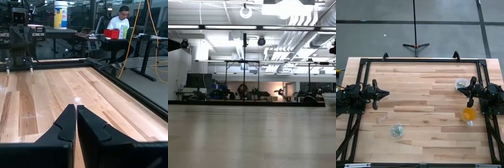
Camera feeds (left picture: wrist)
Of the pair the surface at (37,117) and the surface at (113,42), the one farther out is the surface at (113,42).
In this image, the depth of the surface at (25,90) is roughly fifty-two centimetres.
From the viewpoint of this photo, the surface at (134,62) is three hundred sixty-seven centimetres away.
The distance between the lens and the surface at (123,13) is two hundred sixty-three centimetres.
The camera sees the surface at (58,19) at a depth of one hundred twenty-five centimetres.
